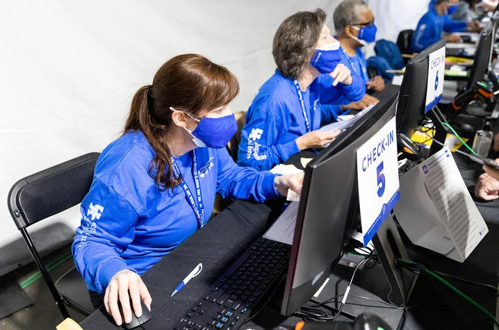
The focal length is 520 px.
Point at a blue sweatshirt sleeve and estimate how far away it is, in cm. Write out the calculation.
Pixel: (102, 235)
Opposite edges: (95, 290), (109, 186)
Size in the image = √((109 - 95)² + (290 - 186)²) = 105 px
True size ≈ 27.5 cm
Distance from the camera = focal length × true size / size in the image = 520 × 27.5 / 105 = 136.2 cm
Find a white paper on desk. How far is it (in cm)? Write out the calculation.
Pixel: (439, 208)
Opposite edges: (420, 165), (463, 260)
Size in the image = √((463 - 420)² + (260 - 165)²) = 104 px
True size ≈ 28.4 cm
Distance from the camera = focal length × true size / size in the image = 520 × 28.4 / 104 = 142.0 cm
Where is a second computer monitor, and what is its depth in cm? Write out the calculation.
Pixel: (329, 208)
Opposite edges: (287, 315), (393, 96)
Size in the image = √((393 - 287)² + (315 - 96)²) = 243 px
True size ≈ 48.0 cm
Distance from the camera = focal length × true size / size in the image = 520 × 48.0 / 243 = 102.7 cm
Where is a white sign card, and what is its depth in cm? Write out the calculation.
Pixel: (377, 178)
Opposite edges: (366, 245), (391, 119)
Size in the image = √((391 - 366)² + (245 - 119)²) = 128 px
True size ≈ 27.6 cm
Distance from the camera = focal length × true size / size in the image = 520 × 27.6 / 128 = 112.1 cm
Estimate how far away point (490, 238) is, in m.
1.467
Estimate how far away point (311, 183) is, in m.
0.953
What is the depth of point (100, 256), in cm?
131.1
